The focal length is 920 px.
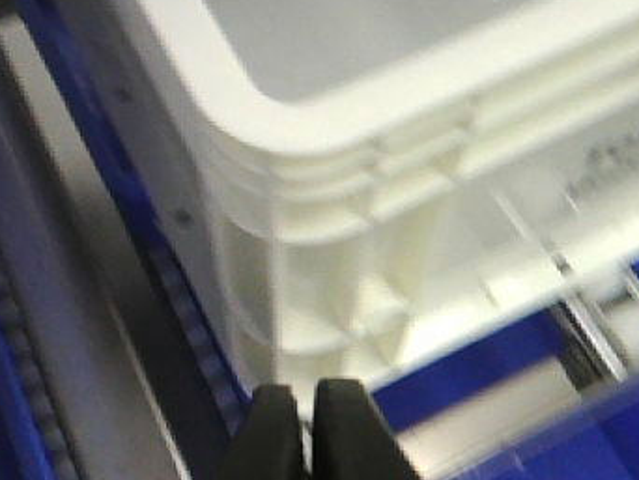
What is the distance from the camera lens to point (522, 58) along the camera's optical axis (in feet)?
0.73

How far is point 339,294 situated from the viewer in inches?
11.91

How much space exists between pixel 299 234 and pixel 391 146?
0.119 feet

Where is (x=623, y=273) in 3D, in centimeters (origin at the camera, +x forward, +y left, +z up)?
(44.9, -14.6, -1.6)

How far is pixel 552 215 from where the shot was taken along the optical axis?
34.9 centimetres

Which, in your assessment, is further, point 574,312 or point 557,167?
point 574,312

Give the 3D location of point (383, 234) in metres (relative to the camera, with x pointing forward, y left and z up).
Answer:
(0.288, -0.020, 0.002)

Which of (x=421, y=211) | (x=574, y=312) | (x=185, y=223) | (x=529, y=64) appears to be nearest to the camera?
(x=529, y=64)

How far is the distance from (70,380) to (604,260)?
0.743 ft

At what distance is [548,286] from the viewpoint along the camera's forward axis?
38.2cm

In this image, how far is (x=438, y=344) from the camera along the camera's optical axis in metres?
0.37

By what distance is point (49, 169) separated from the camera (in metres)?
0.41

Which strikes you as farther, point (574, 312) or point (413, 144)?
point (574, 312)

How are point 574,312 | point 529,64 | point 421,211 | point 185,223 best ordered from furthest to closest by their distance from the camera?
point 574,312, point 185,223, point 421,211, point 529,64

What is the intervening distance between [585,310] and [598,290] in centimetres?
1.1

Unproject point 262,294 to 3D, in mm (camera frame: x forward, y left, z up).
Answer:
(291, 18, -17)

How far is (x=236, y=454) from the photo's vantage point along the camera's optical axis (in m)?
0.09

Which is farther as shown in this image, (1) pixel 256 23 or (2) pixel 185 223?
(1) pixel 256 23

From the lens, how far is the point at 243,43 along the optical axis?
1.566 ft

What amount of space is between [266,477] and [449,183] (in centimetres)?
17.5

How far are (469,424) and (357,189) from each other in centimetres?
24.9

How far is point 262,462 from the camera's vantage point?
0.311 ft

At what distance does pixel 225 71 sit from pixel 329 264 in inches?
3.17
